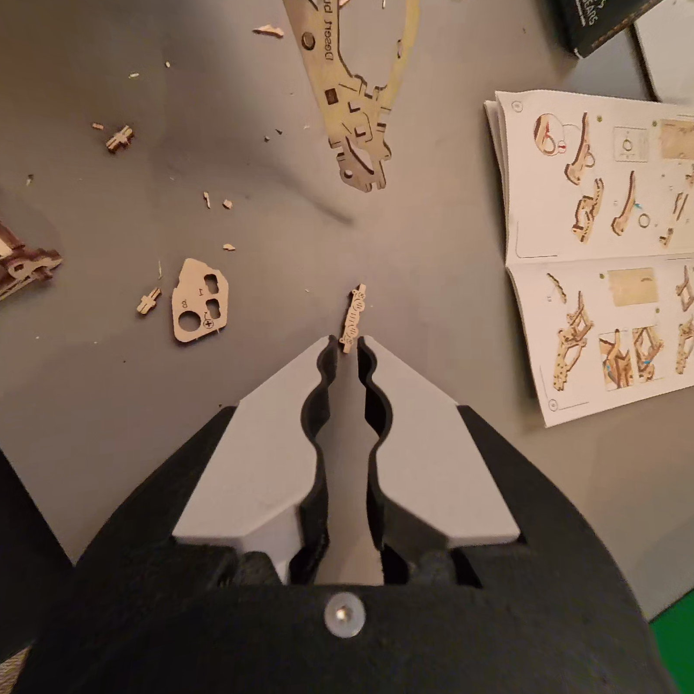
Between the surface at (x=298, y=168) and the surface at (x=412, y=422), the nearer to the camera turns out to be the surface at (x=412, y=422).
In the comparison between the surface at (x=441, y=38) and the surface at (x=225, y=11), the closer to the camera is the surface at (x=225, y=11).
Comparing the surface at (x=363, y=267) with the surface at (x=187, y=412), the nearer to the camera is the surface at (x=187, y=412).
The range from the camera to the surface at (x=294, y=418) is 9cm.
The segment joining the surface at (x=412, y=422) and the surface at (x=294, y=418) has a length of 3cm.
